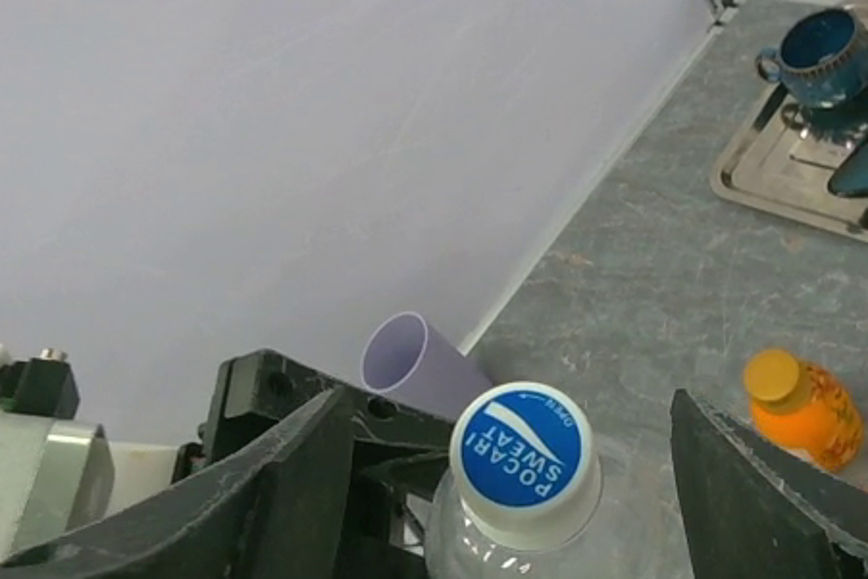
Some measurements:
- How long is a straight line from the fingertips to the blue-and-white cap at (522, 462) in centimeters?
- 1.3 centimeters
